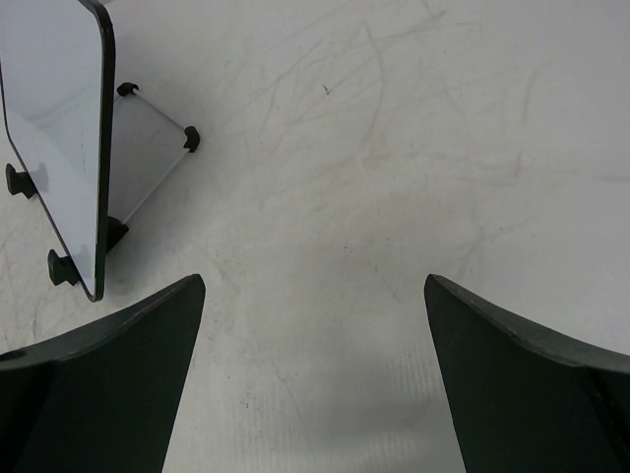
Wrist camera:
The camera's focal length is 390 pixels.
If I wanted my jaws lined up with the whiteboard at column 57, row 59, how far would I slide sideways? Give it in centimetres. Positive means left. 17.2
find the forward offset of the whiteboard from the fingertips along the approach axis
Give it in centimetres. 17.5
